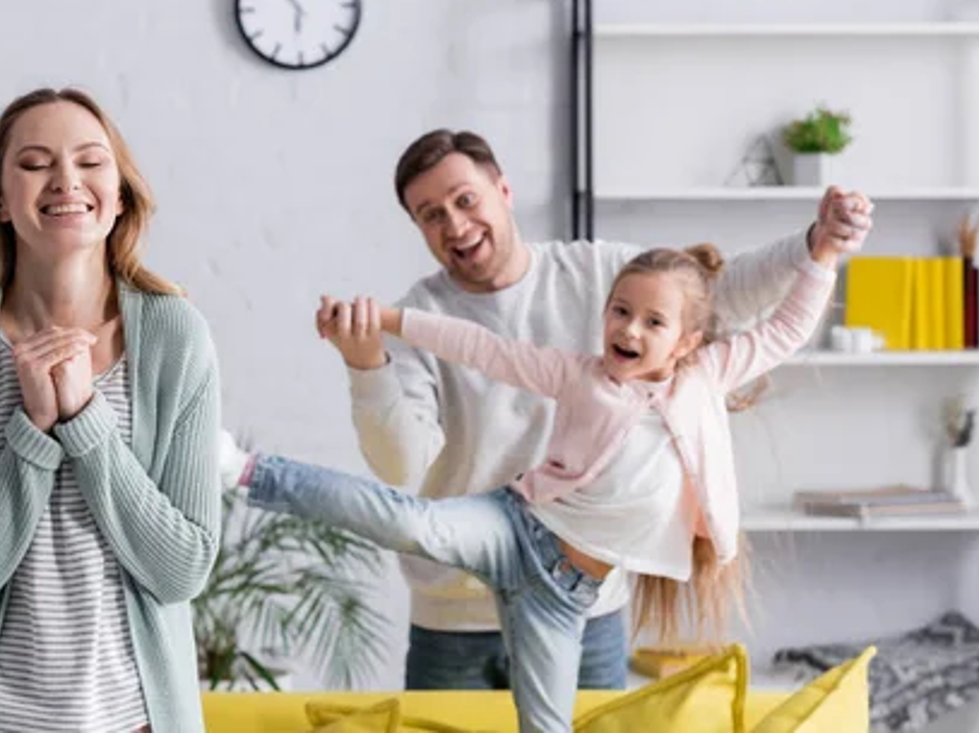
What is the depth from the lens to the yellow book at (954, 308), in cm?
391.2
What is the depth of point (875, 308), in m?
3.90
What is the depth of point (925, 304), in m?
3.90
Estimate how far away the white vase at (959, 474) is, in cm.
398.6
